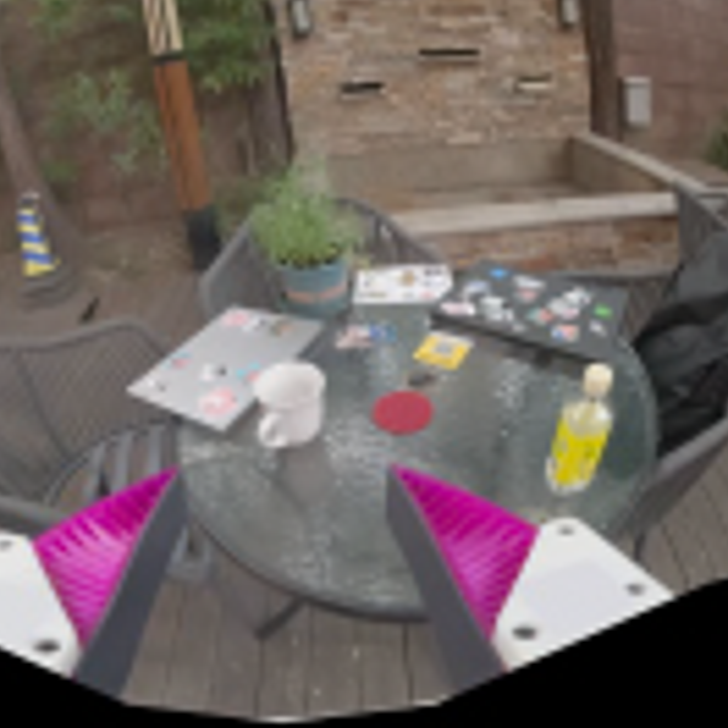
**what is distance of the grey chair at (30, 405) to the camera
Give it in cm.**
Approximately 98.7 centimeters.

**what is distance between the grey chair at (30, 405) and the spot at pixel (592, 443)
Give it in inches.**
They're about 46.5 inches apart.

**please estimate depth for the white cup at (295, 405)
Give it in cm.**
Around 62.8 centimeters.

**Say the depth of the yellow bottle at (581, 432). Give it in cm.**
That's 51.4 centimeters.

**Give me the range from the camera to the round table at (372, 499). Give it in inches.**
It's 23.4 inches away.

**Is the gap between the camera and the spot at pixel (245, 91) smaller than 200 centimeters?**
No

